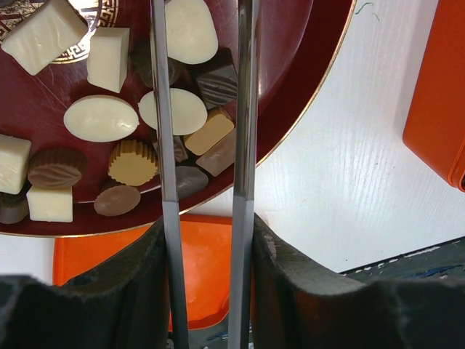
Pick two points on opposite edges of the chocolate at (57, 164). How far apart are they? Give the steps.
Real size ≈ 2.6 cm
Edge pixels: (57, 148), (57, 188)
Size in the image = 188 − 148 = 40 px
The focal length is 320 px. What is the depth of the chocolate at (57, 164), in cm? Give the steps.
Depth = focal length × real size / size in the image = 320 × 2.6 / 40 = 20.8 cm
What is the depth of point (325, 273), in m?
0.078
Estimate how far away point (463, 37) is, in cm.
18.1
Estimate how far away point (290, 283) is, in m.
0.067
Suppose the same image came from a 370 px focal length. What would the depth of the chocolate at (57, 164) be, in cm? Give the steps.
Depth = focal length × real size / size in the image = 370 × 2.6 / 40 = 24.1 cm
